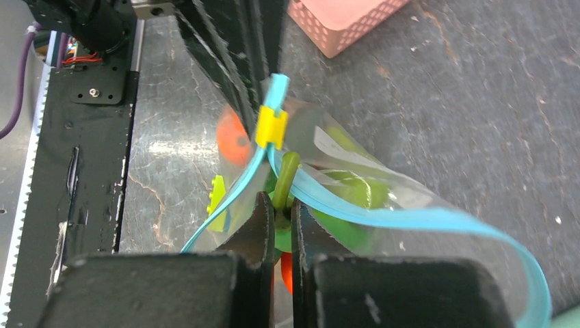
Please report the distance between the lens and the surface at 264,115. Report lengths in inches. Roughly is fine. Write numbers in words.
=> five inches
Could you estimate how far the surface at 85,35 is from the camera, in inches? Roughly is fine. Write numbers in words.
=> fourteen inches
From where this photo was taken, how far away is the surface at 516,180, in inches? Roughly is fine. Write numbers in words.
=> fifteen inches
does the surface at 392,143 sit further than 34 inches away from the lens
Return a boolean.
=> false
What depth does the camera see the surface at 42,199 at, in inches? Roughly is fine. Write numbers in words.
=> fourteen inches
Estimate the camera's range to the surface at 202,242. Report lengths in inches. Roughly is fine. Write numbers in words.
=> fourteen inches
